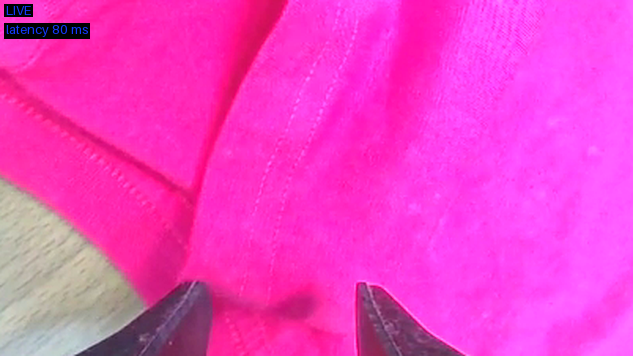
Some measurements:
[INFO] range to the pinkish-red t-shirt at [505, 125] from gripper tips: 9.6 cm
